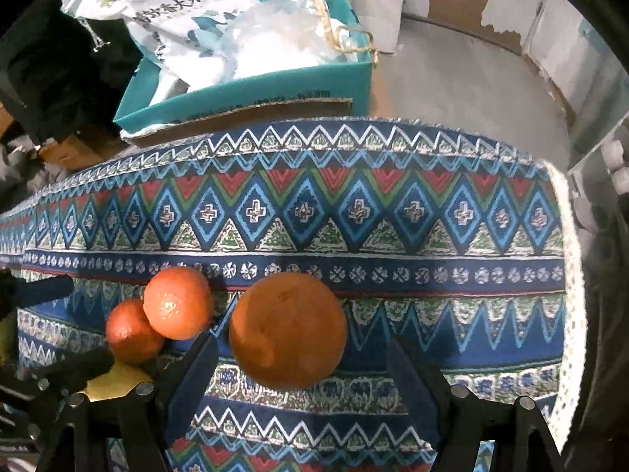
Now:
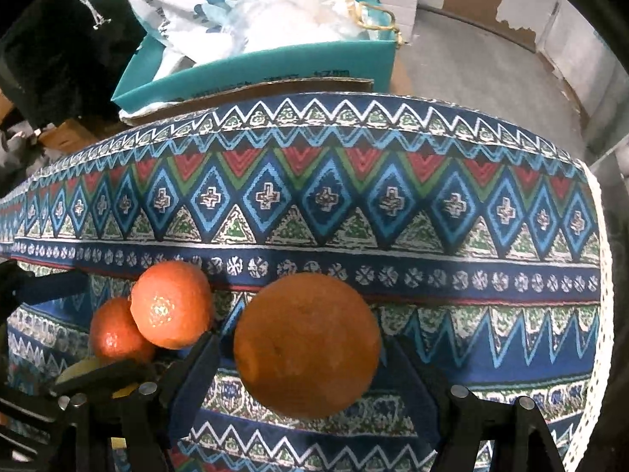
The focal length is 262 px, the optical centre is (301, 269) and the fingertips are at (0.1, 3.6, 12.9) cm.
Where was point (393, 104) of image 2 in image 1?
[360, 127]
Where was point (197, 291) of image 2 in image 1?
[199, 292]
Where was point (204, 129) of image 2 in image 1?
[201, 155]
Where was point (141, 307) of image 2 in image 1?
[152, 305]
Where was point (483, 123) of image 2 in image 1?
[443, 137]
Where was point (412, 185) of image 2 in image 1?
[376, 196]
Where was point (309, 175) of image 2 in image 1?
[289, 192]
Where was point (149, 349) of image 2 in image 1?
[157, 341]
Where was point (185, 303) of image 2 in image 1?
[189, 302]
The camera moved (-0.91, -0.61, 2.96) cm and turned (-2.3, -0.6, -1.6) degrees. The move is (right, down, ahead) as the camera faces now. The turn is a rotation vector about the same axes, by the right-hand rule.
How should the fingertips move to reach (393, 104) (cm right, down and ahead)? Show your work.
In image 1: (360, 127)
Lens distortion: too large to triangulate
Estimated depth ≈ 12.9 cm
Right of the camera ≈ 5.6 cm
Down from the camera ≈ -10.0 cm
Offset = (right, down, depth) - fingertips = (5.6, -10.0, 12.9) - (0.1, 3.6, 12.9) = (5.5, -13.6, 0.0) cm
Would closing now pinch that exact spot? no
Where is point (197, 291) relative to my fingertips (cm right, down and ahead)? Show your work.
In image 1: (199, 292)
Lens distortion: too large to triangulate
Estimated depth ≈ 12.1 cm
Right of the camera ≈ -5.1 cm
Down from the camera ≈ 1.1 cm
Offset = (right, down, depth) - fingertips = (-5.1, 1.1, 12.1) - (0.1, 3.6, 12.9) = (-5.2, -2.5, -0.8) cm
Would closing now pinch that exact spot? no
